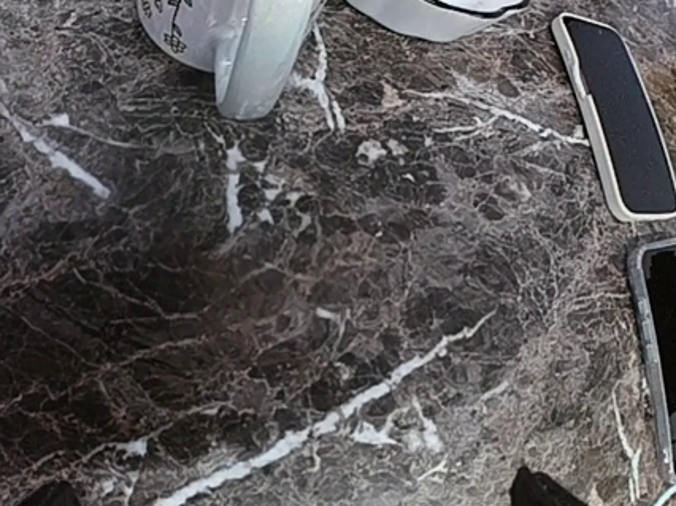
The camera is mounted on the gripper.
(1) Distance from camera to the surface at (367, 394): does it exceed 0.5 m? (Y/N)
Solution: N
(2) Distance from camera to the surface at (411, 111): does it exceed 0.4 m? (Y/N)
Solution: N
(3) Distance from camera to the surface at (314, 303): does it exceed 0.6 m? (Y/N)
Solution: N
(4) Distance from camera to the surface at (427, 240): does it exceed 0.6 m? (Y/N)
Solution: N
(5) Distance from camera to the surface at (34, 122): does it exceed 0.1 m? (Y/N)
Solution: Y
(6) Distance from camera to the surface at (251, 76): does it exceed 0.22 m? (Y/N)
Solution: N
